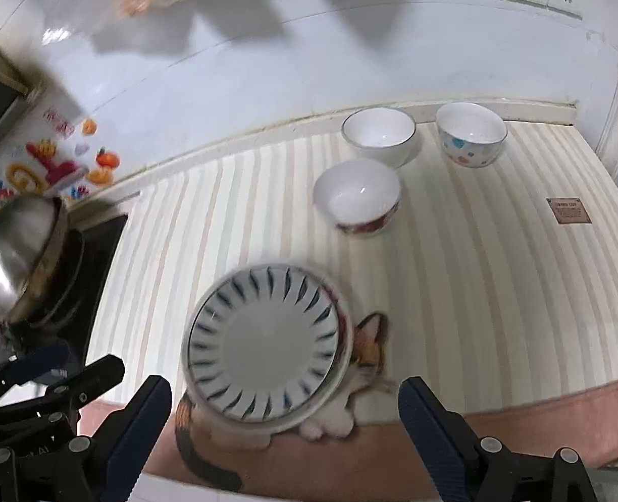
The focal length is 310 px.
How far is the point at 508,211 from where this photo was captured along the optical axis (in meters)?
0.386

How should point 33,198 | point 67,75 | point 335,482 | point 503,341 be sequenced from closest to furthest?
point 335,482 < point 503,341 < point 67,75 < point 33,198

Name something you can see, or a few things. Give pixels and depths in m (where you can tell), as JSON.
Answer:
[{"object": "striped mat", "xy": [487, 279], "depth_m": 0.344}, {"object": "steel pot", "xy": [10, 253]}]

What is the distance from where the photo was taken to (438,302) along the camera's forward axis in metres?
0.347

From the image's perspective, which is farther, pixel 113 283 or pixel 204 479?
pixel 113 283

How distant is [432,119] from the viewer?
0.511m

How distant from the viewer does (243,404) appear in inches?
12.08

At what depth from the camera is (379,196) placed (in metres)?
0.438

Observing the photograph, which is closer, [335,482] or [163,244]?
[335,482]

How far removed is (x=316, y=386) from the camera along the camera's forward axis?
0.293m

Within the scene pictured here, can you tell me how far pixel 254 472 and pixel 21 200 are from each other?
636 millimetres

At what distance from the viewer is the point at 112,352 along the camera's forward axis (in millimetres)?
432

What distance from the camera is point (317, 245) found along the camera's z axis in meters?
0.432

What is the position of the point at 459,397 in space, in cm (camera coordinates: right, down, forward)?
(16.6, 15.0, 28.3)

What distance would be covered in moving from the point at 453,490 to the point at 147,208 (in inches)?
27.04

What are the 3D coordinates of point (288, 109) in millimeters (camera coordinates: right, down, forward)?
(-32, -255, 524)

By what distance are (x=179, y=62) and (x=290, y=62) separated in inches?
7.12

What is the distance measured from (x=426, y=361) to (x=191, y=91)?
1.784 ft
